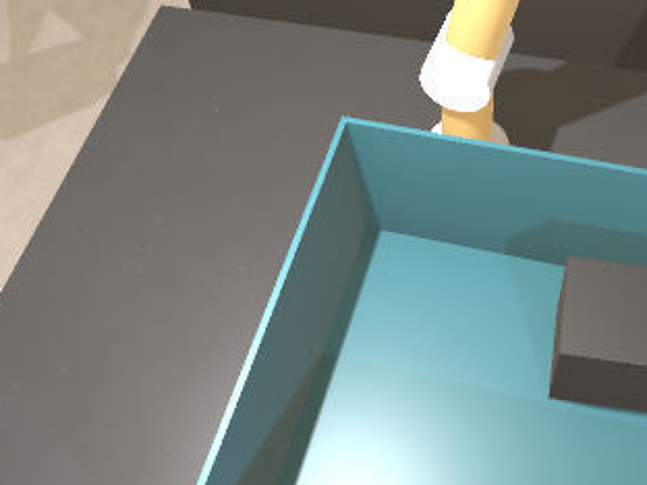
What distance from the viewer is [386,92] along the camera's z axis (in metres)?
0.954

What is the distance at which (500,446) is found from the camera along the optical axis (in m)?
0.724

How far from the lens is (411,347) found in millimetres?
785

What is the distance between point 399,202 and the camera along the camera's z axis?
801mm

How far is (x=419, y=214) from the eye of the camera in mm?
808

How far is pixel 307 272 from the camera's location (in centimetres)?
70.2

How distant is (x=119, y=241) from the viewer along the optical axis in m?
0.898
